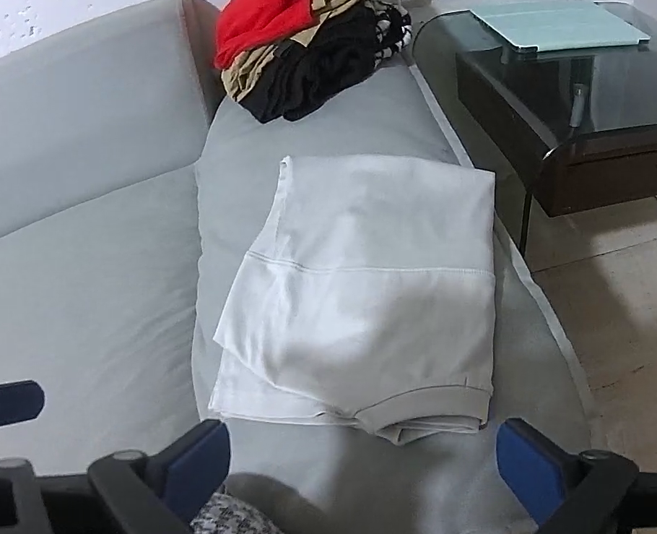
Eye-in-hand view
Input: Tell me the distance from the viewpoint to the point at <351, 297>. (in cm) Format: JSON
Output: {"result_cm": 42.6}
Input: Tell me the distance between the point at <581, 310> and the point at <351, 297>. (in cm) Format: JSON
Output: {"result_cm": 74.7}
Input: Compute the norm of the vector from the point at <208, 178> to the point at <107, 36>. (in cm) Format: JSON
Output: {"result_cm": 29.6}
Input: Estimate depth: the point at <109, 217>. (in cm) Format: JSON
Output: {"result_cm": 73.5}
Input: I'd like the distance from the camera to the point at <165, 297>. (in cm) Format: JSON
Output: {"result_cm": 59.7}
Input: How far is the point at <446, 345> away from the point at <109, 217>? (in cm) Format: JSON
Output: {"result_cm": 55.6}
Input: distance from camera to the point at <107, 36>? (in cm) Format: JSON
Output: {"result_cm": 72.0}
